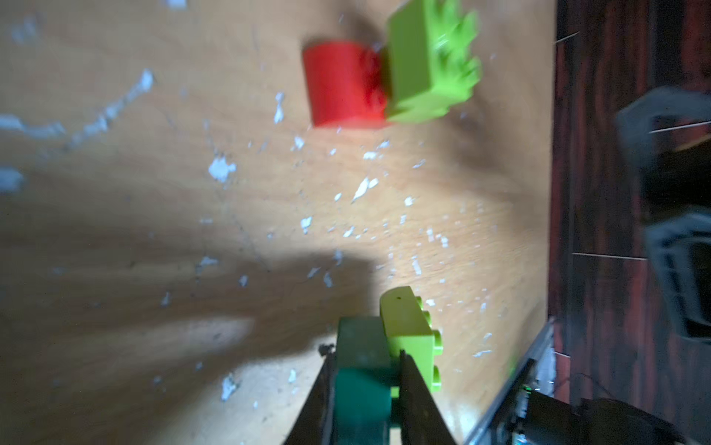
### Up or down relative to the camera picture to get the arm pointing at the lime green brick @ (433, 70)?
up

### Should the hand be moved left or right to match up with the red plastic brick @ (341, 65)?
left

### Determine the left-right offset of the lime green brick @ (433, 70) from the fingertips. (in m) Use signs: + is right.
0.026

### remaining fingertip advance to the lime green brick @ (433, 70) in m?
0.045

### How far forward, along the gripper's axis, is the red plastic brick @ (341, 65) from the tips of the jaws in m?
0.070

